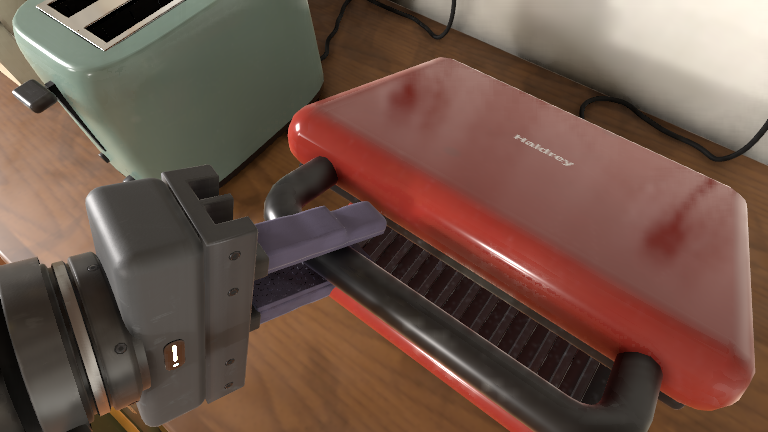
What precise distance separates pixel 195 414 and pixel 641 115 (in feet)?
1.96

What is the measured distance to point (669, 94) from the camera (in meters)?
0.53

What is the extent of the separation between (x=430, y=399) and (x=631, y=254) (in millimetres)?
228

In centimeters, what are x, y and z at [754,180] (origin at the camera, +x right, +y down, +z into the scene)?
(42.2, -4.0, 50.8)

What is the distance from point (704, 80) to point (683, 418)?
1.181 ft

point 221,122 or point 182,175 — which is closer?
point 182,175

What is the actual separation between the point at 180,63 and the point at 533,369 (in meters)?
0.39

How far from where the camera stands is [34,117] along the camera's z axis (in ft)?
1.93

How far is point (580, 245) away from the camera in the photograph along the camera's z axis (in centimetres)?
24.3

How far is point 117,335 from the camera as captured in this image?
15.6 cm

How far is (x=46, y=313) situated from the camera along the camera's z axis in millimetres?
145

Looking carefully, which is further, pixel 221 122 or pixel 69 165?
pixel 69 165

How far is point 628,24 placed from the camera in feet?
1.66

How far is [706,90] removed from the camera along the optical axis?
50.5cm

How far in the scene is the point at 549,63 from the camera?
0.60 m

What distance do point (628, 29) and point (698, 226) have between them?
321 mm

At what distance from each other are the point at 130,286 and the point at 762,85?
1.965 ft

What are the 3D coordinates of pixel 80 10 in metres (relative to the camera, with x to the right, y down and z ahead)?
(-0.285, -0.193, 0.417)

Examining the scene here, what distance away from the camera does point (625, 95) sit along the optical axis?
1.869 feet

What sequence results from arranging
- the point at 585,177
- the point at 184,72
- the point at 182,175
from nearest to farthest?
the point at 182,175 → the point at 585,177 → the point at 184,72

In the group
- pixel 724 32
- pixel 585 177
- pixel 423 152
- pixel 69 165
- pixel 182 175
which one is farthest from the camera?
pixel 69 165

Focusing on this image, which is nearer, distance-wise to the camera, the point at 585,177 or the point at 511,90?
the point at 585,177

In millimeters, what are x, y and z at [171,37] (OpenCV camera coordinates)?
(-179, -150, 374)
